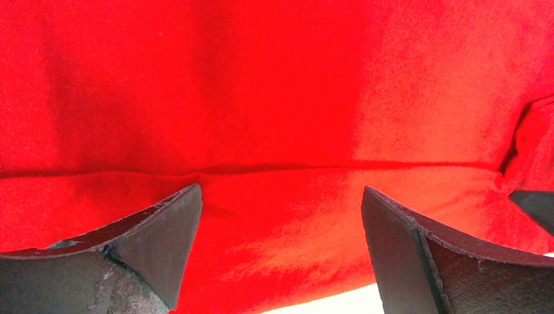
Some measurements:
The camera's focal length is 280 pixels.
Which is nearer in depth, pixel (21, 139) or pixel (537, 53)?
Pixel (21, 139).
how far pixel (82, 89) from pixel (21, 139)
Use centimeters.
3.0 cm.
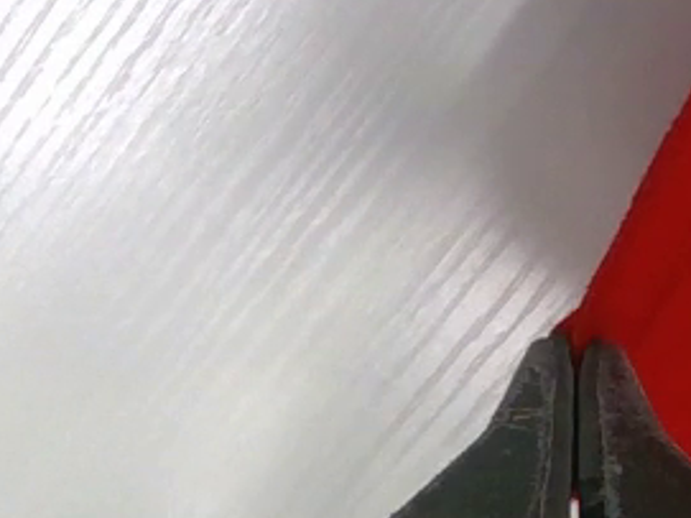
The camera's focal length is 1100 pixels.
Which is nearer in depth, pixel (549, 389) or pixel (546, 67)?
Pixel (549, 389).
how far pixel (309, 327) from pixel (67, 266)
Use centimeters.
3.9 cm.
